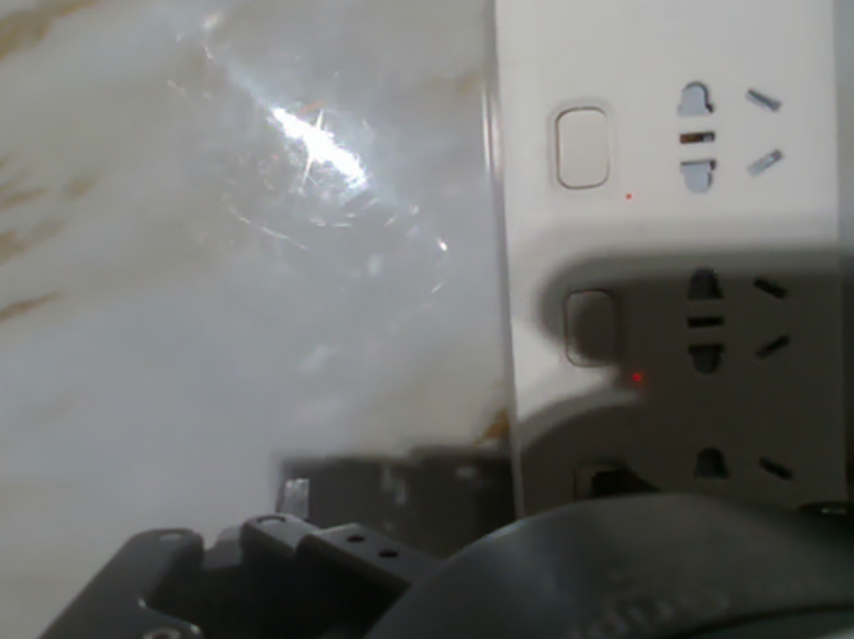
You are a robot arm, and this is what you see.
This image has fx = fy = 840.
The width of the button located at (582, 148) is 1.2 cm.
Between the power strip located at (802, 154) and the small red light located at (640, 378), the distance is 6.3 cm.
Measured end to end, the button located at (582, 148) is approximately 1.9 cm.
